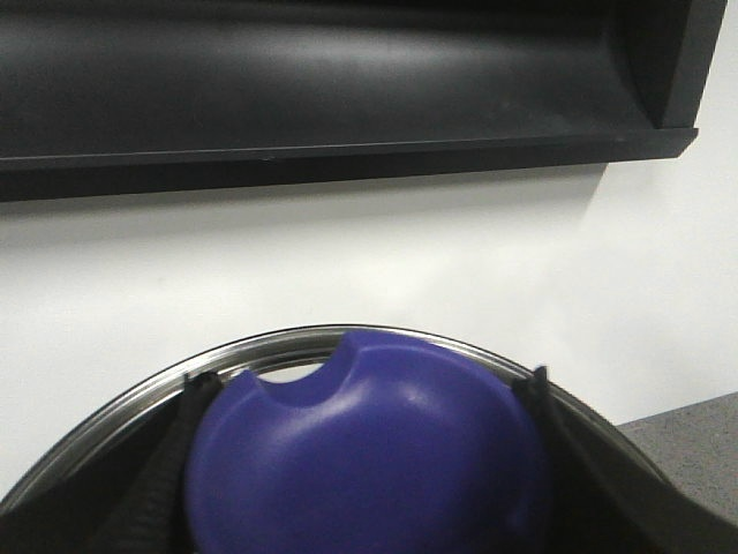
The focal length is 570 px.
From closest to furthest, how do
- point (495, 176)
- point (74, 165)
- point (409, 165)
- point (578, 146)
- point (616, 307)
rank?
point (74, 165)
point (409, 165)
point (578, 146)
point (495, 176)
point (616, 307)

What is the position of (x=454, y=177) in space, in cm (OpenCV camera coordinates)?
(6.6, -5.9, 43.7)

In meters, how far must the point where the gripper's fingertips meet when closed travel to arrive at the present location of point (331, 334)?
0.072

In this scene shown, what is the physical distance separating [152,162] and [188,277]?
11.4 cm

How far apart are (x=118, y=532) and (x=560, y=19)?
40.8 centimetres

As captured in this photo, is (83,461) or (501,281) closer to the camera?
(83,461)

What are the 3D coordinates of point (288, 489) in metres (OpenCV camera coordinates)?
(-0.014, 0.041, 0.099)

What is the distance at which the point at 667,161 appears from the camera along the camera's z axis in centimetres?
51.2

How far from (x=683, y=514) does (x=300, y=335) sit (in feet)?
0.397

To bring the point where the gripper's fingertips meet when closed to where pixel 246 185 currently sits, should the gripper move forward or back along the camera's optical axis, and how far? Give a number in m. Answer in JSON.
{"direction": "forward", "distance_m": 0.197}

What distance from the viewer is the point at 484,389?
0.362 ft

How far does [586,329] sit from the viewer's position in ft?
1.788

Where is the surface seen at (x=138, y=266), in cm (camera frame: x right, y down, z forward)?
(-14.8, 0.8, 36.5)

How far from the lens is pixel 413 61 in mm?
353

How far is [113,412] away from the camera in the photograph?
0.500ft

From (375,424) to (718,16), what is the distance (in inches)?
16.24

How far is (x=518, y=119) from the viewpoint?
15.07 inches

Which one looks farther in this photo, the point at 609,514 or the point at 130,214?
the point at 130,214

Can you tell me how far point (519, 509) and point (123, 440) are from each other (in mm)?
64

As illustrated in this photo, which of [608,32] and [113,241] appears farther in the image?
[608,32]

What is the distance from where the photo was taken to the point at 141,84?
289 millimetres

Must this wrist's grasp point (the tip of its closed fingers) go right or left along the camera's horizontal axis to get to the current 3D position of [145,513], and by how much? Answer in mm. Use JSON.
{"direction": "left", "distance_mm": 33}

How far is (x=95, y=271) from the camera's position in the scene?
356 millimetres

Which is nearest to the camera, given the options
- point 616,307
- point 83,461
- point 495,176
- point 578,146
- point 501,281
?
point 83,461

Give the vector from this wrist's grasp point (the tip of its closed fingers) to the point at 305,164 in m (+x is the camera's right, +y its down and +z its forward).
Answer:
(-0.036, -0.083, 0.201)

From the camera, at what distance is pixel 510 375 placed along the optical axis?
181 mm

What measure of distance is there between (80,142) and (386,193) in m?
0.209
